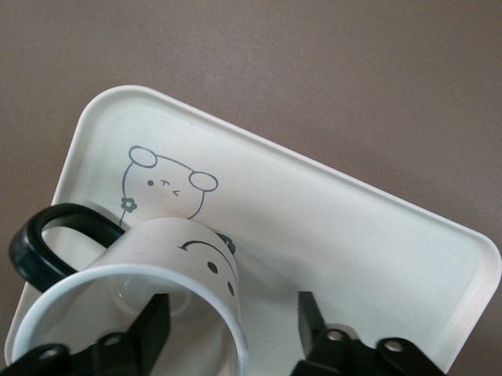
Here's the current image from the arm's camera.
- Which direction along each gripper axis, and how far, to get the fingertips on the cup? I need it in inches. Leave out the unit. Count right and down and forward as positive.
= -1.0, -1.4, -1.0
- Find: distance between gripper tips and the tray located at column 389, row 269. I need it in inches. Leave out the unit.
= 4.9
